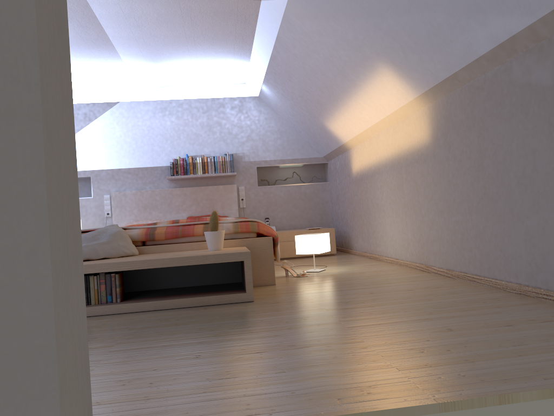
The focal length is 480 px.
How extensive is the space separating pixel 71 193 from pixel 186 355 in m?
0.96

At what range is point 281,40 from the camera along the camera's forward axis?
14.8ft

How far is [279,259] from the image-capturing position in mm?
3678

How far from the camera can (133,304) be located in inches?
111

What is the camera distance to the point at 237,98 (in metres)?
6.63

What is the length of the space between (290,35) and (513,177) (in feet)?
8.17

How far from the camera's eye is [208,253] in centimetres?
304

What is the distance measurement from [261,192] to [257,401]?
537cm

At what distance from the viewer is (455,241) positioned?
3.24m

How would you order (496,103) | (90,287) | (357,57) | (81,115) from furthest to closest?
(81,115) → (357,57) → (90,287) → (496,103)

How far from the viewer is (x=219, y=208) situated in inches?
254

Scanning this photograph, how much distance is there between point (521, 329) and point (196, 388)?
4.09 ft

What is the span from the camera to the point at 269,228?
3705mm

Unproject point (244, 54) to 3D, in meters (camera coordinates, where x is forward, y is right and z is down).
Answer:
(5.46, -0.37, -1.75)

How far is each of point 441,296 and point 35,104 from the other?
7.53ft

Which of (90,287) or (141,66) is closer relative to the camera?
(90,287)

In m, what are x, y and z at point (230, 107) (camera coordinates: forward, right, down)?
(6.62, -0.64, -1.38)

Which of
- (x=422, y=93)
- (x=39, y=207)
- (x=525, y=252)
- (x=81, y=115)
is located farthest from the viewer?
(x=81, y=115)

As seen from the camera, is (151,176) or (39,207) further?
(151,176)

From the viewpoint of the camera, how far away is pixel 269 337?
6.57 feet

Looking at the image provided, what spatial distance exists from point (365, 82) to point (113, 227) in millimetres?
2294

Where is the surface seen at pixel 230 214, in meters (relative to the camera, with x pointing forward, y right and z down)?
(6.47, -0.62, 0.08)

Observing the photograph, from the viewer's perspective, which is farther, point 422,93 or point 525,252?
point 422,93
